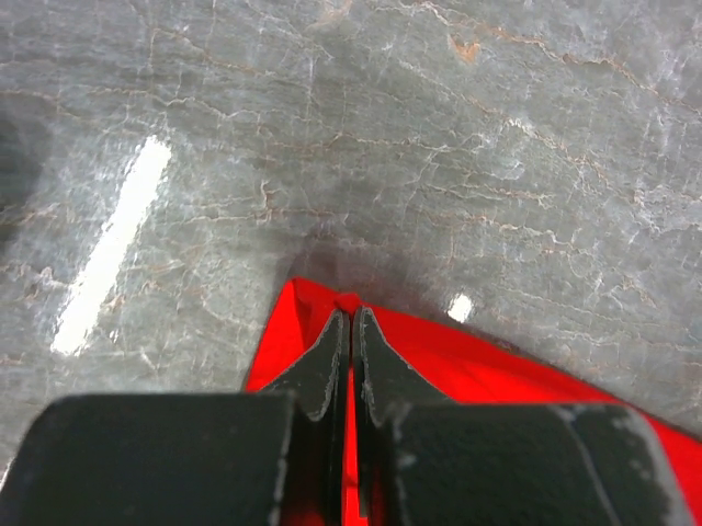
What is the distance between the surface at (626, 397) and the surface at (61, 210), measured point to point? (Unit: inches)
The distance is about 16.6 in.

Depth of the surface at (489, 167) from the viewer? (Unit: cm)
I'd say 26.3 cm.

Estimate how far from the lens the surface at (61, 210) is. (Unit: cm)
It's roughly 20.0 cm from the lens.

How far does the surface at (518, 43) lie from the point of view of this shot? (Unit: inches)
It's about 9.8 in away.

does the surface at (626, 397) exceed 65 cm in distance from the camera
No

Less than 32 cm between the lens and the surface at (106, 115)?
Yes

